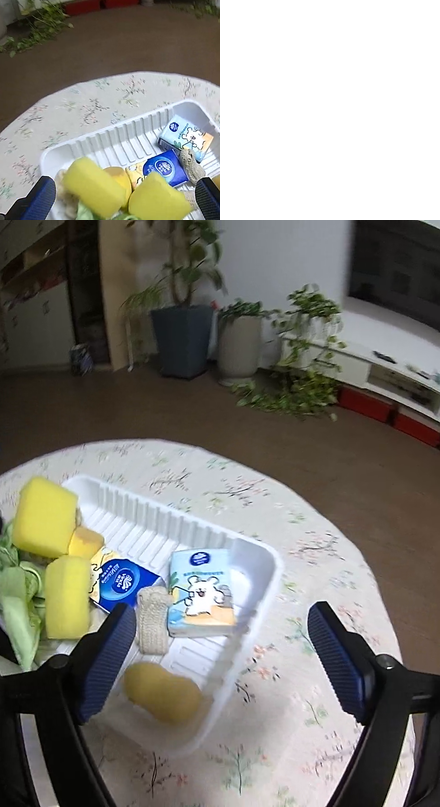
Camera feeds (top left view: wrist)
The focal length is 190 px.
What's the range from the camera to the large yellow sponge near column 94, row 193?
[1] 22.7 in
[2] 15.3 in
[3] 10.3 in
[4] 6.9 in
4

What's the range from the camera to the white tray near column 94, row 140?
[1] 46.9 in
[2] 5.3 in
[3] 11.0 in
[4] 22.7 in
3

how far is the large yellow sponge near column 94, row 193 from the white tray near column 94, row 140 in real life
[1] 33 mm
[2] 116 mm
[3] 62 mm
2

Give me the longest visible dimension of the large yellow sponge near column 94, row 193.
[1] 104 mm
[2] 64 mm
2

